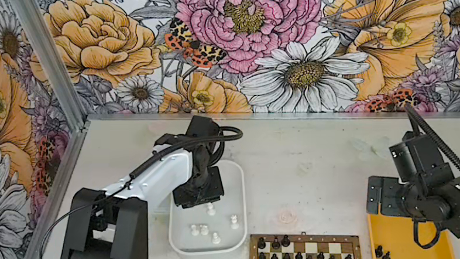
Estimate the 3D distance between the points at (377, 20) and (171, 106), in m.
0.609
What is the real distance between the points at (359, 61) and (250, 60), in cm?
28.3
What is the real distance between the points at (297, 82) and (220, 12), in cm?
28.4
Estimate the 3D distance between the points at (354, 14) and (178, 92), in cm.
51.4
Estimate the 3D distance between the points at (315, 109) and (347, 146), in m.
0.161
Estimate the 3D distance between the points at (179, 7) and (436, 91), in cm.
72.3
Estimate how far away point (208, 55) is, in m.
1.139
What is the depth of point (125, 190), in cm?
58.4
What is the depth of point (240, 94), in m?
1.240
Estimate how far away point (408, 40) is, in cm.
110.8
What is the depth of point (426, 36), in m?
1.102
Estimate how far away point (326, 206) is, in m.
1.064
